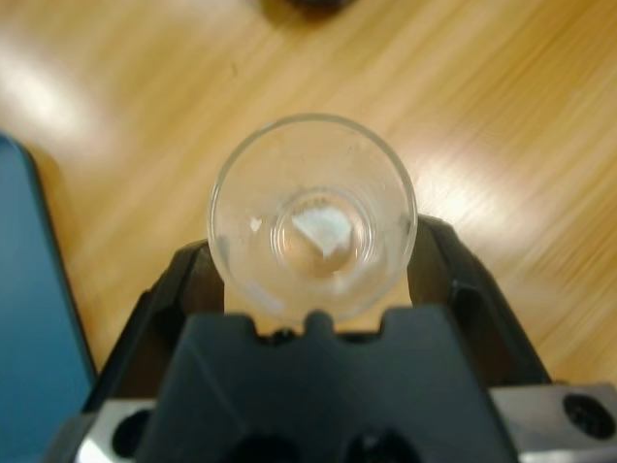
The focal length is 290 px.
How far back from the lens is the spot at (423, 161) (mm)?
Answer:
around 192 mm
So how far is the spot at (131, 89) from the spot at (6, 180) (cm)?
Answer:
around 12 cm
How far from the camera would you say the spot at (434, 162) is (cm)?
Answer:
around 19 cm
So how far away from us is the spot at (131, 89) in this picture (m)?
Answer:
around 0.21 m
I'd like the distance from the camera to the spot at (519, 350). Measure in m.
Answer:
around 0.06 m
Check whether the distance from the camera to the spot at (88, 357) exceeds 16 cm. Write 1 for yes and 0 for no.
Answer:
1
